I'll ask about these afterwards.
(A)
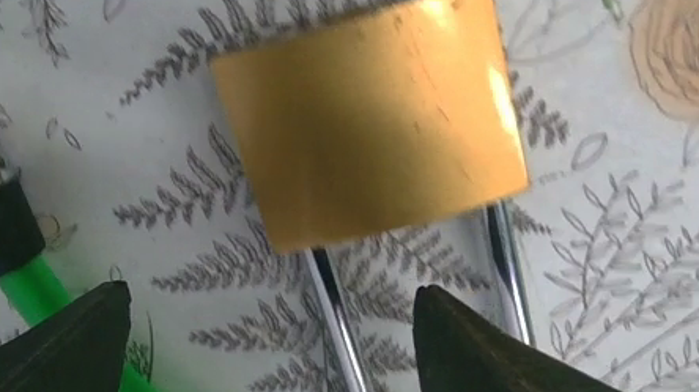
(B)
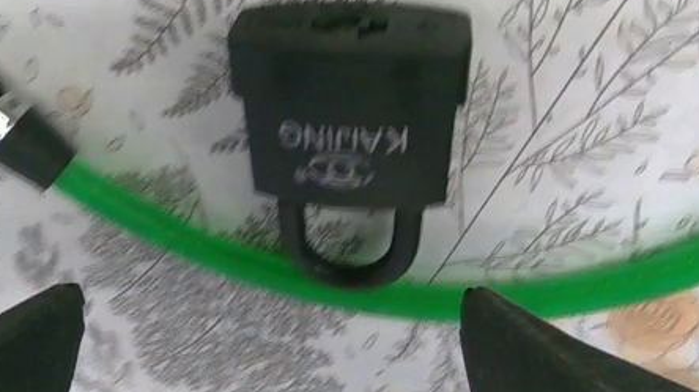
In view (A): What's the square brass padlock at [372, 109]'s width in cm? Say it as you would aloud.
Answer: Six centimetres
